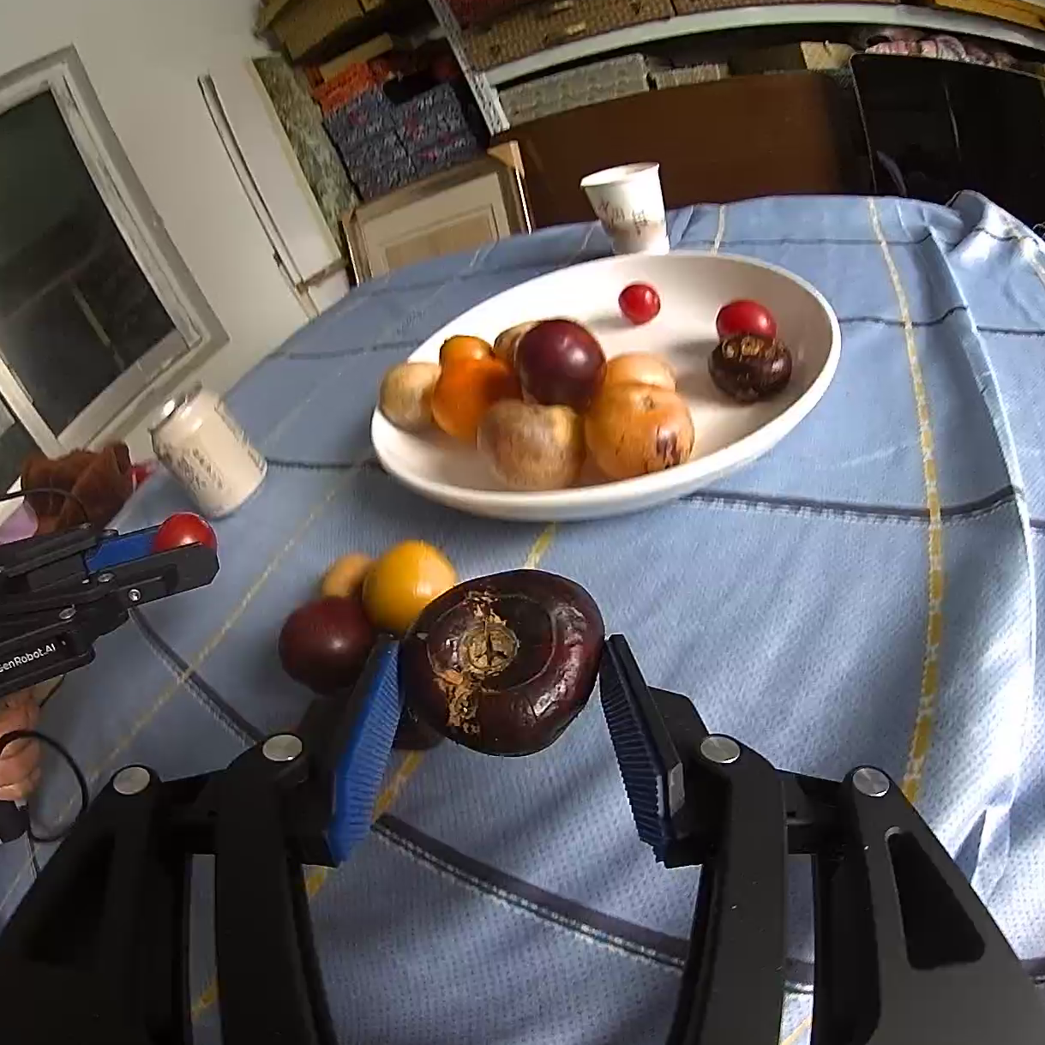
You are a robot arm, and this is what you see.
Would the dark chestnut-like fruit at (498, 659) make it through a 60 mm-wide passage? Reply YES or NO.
YES
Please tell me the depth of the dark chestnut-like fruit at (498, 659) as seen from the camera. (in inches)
4.3 in
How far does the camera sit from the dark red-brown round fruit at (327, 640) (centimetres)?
18.2 cm
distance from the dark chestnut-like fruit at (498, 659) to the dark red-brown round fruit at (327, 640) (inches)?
3.8 in
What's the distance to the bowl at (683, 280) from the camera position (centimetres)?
31.7 cm
